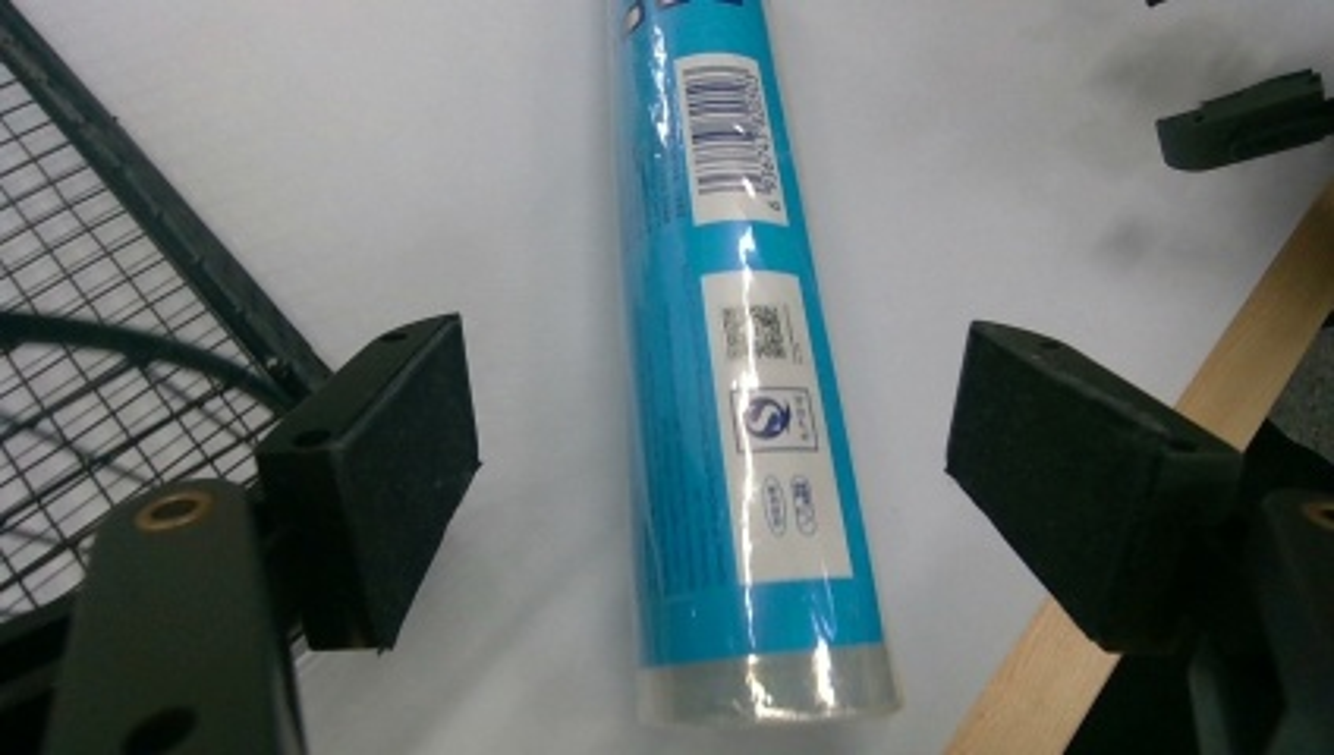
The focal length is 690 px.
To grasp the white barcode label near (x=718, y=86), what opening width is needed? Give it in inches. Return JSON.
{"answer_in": 1.0}
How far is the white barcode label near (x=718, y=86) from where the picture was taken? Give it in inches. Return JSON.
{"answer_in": 7.7}
